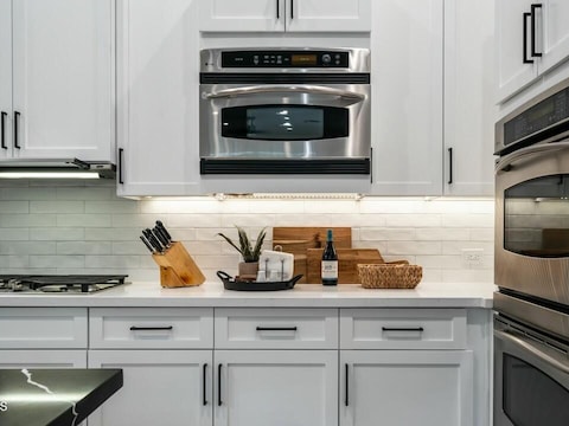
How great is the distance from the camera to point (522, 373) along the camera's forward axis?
5.19 ft

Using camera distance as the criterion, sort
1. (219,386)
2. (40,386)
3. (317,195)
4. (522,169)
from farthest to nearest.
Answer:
(317,195)
(219,386)
(522,169)
(40,386)

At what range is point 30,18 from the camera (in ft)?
7.44

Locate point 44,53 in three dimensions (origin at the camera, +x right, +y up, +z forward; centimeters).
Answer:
(-108, 72, 227)

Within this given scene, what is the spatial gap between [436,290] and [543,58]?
1.09 m

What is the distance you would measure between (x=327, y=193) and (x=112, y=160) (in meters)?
0.99

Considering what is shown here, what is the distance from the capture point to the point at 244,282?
85.7 inches

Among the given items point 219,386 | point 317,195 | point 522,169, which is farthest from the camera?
point 317,195

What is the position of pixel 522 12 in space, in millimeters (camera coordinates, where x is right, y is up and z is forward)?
(816, 690, 1636)

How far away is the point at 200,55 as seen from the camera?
87.9 inches

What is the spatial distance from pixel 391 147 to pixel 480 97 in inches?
18.3

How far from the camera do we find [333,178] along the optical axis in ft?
7.22

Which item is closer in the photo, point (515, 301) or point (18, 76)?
point (515, 301)

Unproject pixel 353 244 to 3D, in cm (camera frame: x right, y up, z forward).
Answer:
(36, -16, 252)

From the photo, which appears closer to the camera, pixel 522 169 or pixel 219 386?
pixel 522 169

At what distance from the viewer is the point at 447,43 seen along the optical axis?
2193 millimetres

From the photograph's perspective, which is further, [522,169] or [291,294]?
[291,294]

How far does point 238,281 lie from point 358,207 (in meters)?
0.75

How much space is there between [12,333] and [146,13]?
148 centimetres

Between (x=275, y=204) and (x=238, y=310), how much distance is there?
2.48 ft

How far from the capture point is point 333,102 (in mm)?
2184

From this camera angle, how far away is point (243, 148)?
2.22 m

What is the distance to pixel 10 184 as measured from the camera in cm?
264
